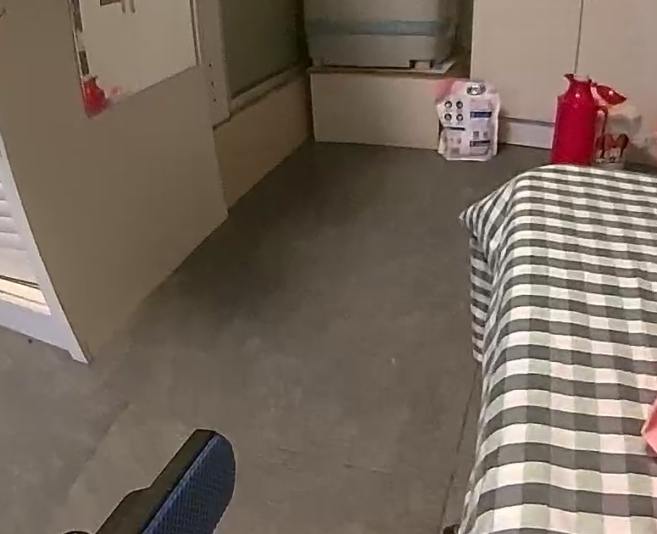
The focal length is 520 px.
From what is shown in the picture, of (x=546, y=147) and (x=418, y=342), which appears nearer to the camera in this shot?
(x=418, y=342)

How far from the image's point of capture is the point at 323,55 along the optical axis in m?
1.745

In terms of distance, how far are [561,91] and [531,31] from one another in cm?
23.4

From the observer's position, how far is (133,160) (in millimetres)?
1086

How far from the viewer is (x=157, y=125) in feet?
3.734

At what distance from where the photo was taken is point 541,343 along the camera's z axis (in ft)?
0.736

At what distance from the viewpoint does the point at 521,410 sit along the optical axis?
194mm

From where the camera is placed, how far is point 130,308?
3.724 feet

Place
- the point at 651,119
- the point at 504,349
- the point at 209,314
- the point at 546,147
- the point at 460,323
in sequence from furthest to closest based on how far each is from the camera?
1. the point at 546,147
2. the point at 651,119
3. the point at 209,314
4. the point at 460,323
5. the point at 504,349

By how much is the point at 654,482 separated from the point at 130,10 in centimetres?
117.0

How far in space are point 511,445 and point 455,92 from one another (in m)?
1.584

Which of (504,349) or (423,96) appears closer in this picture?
(504,349)

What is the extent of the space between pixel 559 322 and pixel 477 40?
1.620 meters

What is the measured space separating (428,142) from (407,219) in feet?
1.654

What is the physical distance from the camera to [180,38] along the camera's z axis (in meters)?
1.156

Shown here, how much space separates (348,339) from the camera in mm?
1012

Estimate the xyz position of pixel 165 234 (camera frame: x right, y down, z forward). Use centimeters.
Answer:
(-39.8, -7.9, 122.5)

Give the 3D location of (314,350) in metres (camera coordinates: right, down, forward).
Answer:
(-0.030, 0.158, 0.992)

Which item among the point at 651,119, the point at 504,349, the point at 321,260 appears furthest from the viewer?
the point at 651,119

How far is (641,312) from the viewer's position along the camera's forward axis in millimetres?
233

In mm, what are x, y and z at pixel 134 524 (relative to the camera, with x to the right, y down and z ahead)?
(-35, 42, 77)

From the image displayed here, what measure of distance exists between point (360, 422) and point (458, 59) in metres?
1.339

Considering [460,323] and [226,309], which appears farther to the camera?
[226,309]
